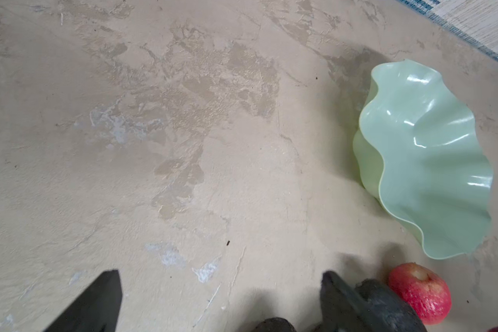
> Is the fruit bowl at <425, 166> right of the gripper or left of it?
right
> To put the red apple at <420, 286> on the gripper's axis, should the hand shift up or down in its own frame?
down
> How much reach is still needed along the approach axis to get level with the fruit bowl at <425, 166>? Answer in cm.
25.8
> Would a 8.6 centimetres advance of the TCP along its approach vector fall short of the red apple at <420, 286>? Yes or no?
yes
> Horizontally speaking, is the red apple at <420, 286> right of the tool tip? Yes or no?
yes
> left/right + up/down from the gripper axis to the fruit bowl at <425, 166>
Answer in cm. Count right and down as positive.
30.4, 11.6
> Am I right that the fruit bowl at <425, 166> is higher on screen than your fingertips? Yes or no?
yes
